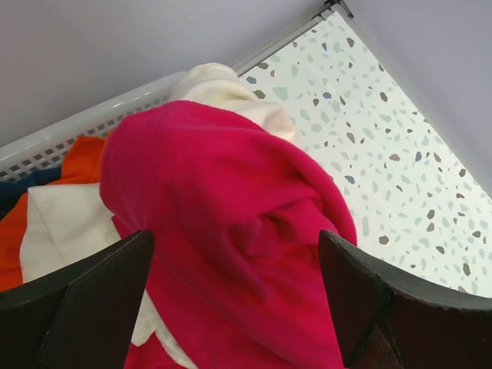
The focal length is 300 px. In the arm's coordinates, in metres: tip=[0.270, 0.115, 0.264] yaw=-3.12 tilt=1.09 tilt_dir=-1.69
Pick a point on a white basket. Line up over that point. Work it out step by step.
White basket: pixel (43, 149)
Going straight down, the gripper lands at: (229, 237)
Offset right in the picture ≈ -0.145 m
Offset up in the picture ≈ 0.086 m
Picture right, in the arm's axes = (cos(yaw), sin(yaw)) = (cos(-3.12), sin(-3.12)) = (-1.000, -0.022)
Picture up, in the arm's axes = (-sin(yaw), cos(yaw)) = (0.022, -1.000)
Move = offset right × picture right + offset up × picture up = -0.145 × (-1.000, -0.022) + 0.086 × (0.022, -1.000) = (0.147, -0.083) m
New position = tip + move = (0.270, 0.115) + (0.147, -0.083) = (0.417, 0.032) m
Length of the move = √(0.147² + (-0.083)²) = 0.169 m
Lined up before moving (within 0.02 m)? 0.169 ≥ 0.02, so no
